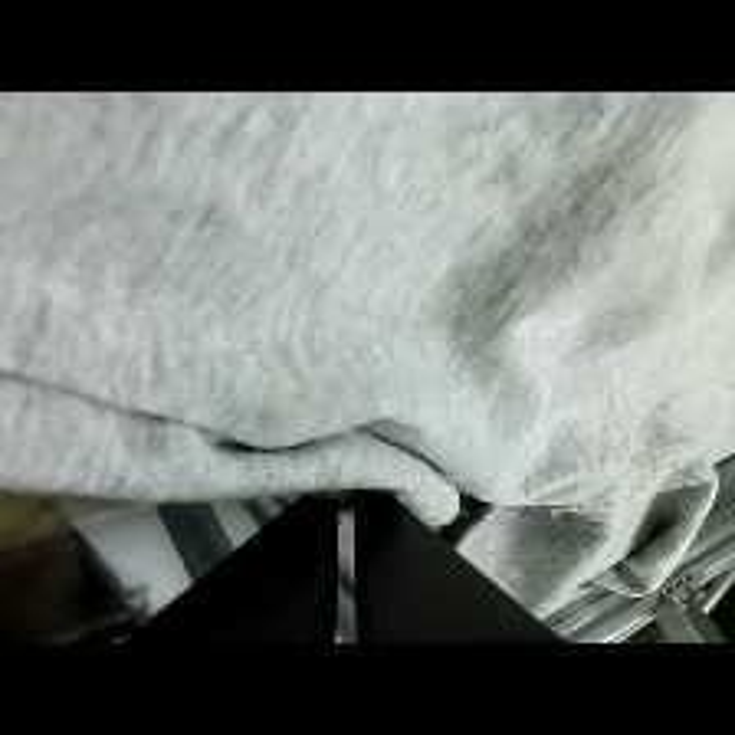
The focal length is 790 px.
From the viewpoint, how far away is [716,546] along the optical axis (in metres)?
0.497

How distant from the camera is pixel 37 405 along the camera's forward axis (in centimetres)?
10.0

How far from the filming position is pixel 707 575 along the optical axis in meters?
0.486

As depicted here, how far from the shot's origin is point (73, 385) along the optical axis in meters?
0.099

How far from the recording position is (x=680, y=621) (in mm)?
432
